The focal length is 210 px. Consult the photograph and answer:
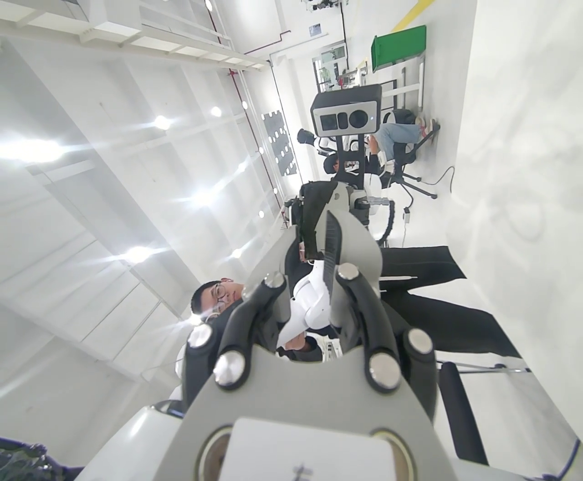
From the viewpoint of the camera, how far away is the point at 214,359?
6.7cm

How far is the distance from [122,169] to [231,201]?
231.0 centimetres

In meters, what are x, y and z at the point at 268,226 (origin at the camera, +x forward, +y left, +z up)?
(6.945, 1.358, -0.043)

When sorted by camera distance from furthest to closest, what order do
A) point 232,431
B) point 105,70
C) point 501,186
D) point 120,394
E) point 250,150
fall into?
point 250,150, point 105,70, point 120,394, point 501,186, point 232,431

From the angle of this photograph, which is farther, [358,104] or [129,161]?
[129,161]

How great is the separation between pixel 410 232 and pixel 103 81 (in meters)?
6.34

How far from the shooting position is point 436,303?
2.522 feet

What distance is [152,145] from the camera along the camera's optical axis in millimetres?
4404

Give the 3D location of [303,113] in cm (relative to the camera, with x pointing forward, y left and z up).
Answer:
(637.6, 16.7, 350.8)

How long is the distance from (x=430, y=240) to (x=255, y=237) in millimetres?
5064

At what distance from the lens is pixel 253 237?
6.32m

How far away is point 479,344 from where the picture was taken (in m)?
0.69

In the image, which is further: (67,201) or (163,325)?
(163,325)

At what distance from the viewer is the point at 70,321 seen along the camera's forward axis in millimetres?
3273

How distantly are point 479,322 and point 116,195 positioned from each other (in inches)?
217.20

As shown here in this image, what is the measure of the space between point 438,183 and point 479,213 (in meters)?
2.01

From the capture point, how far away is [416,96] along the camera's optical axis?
2251mm

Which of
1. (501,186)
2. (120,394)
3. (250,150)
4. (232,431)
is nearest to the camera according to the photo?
(232,431)

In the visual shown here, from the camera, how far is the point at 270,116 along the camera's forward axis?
6600mm

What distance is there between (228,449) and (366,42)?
567.3 centimetres

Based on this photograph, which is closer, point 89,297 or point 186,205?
point 89,297

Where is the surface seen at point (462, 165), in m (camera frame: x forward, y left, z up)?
(0.343, -0.260, 0.100)

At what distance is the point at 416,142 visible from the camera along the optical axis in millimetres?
2035
